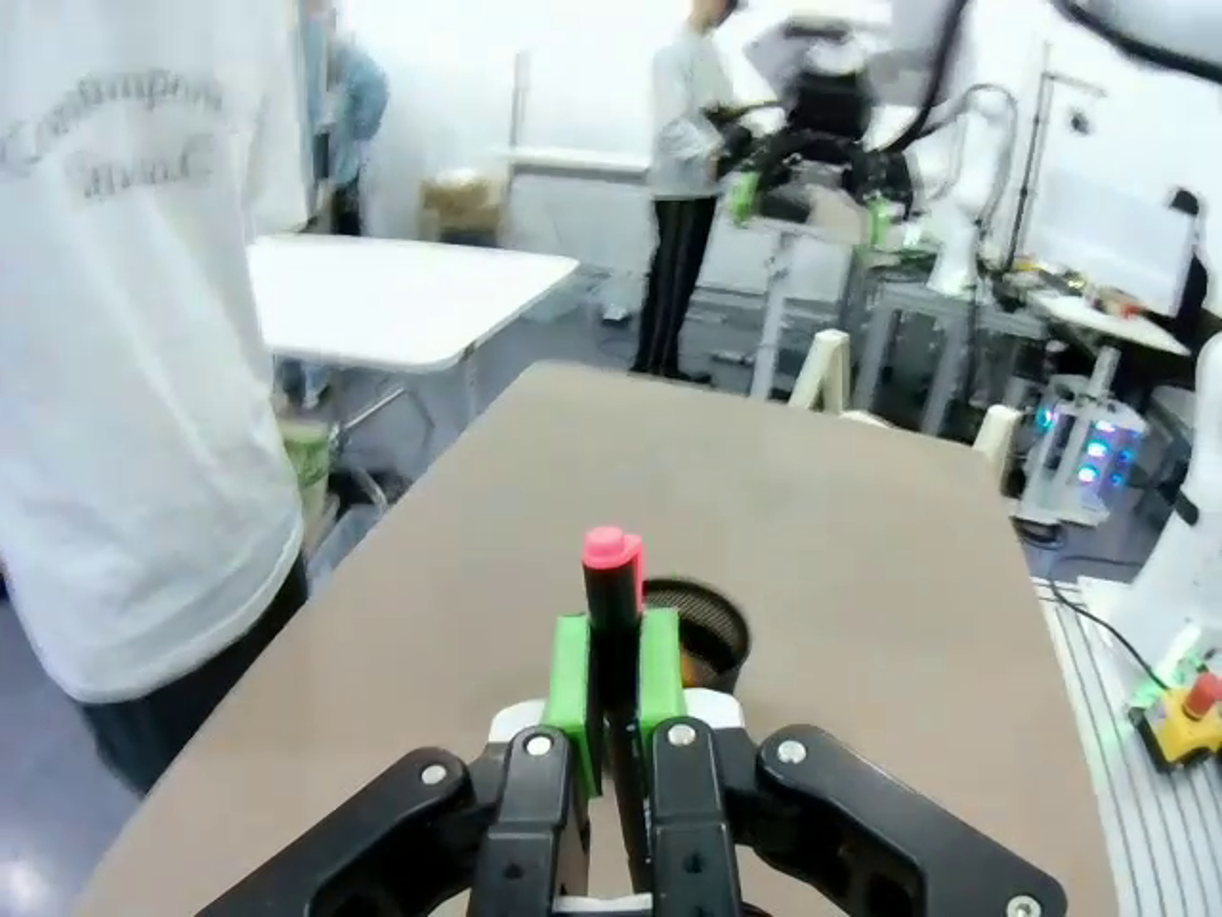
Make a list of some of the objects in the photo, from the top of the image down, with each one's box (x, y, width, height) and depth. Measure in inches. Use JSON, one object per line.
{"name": "whiteboard", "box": [1025, 170, 170, 145], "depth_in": 75.4}
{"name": "cardboard box", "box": [420, 172, 84, 71], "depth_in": 141.6}
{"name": "white folding table", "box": [248, 235, 329, 212], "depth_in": 41.7}
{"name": "beige chair", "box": [789, 329, 233, 160], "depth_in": 51.3}
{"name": "black mesh pen holder", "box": [643, 579, 107, 114], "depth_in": 15.6}

